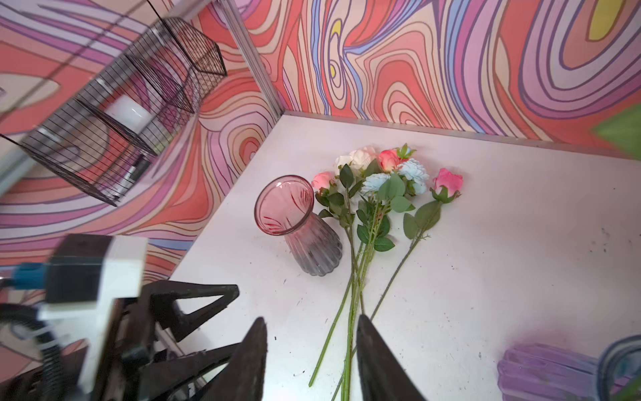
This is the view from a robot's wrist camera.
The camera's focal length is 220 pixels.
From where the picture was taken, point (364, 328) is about 8 centimeters away.
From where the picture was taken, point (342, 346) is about 41 centimeters away.
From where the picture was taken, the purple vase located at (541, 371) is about 25 centimeters away.
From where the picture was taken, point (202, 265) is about 61 centimeters away.
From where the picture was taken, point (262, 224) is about 34 centimeters away.
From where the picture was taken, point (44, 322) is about 13 centimeters away.
